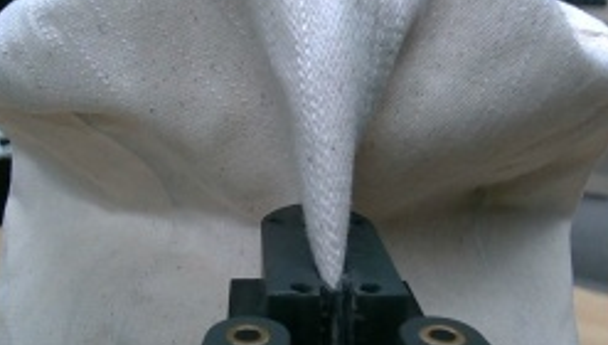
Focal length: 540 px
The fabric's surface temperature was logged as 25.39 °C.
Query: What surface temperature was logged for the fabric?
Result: 25.39 °C
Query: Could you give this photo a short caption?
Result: Black gripper pinching a fold of pale fabric
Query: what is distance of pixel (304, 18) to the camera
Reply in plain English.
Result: It's 9.3 centimetres away.
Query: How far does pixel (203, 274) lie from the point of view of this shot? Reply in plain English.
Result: The depth is 14.2 centimetres.
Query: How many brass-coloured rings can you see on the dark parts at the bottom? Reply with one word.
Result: Two
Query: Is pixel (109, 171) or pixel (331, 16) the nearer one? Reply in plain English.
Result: That's pixel (331, 16).
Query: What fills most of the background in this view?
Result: A large, draped piece of off-white woven fabric fills most of the view.
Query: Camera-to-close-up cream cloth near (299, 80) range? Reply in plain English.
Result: I'd say 9.3 centimetres.
